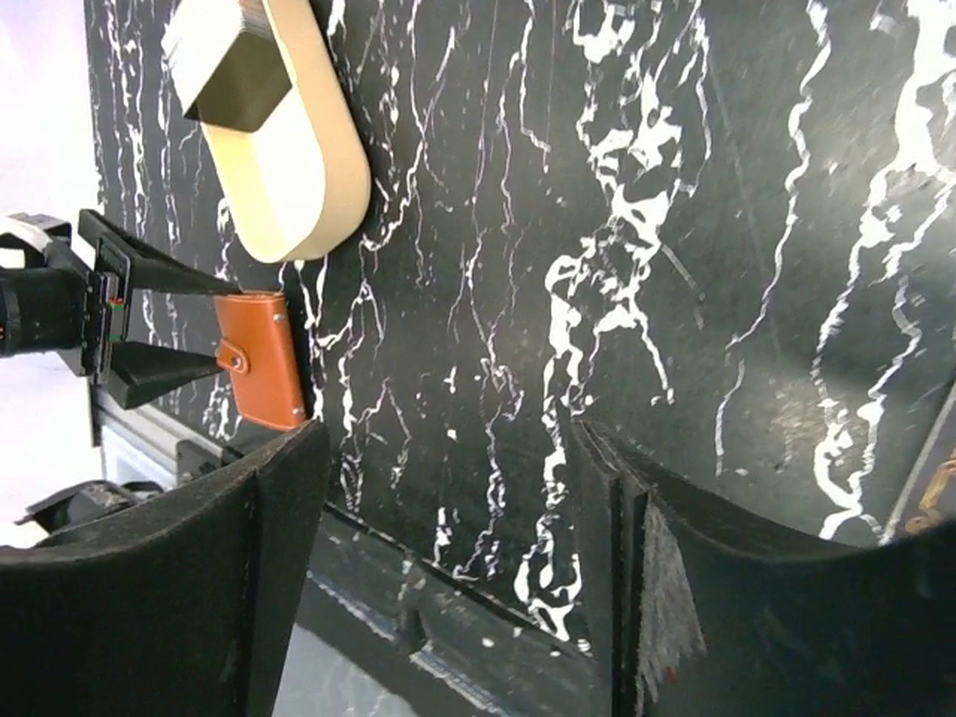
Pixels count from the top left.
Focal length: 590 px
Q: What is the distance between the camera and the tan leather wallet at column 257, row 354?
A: 44.4 cm.
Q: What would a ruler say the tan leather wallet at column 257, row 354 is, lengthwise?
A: 10.7 cm.
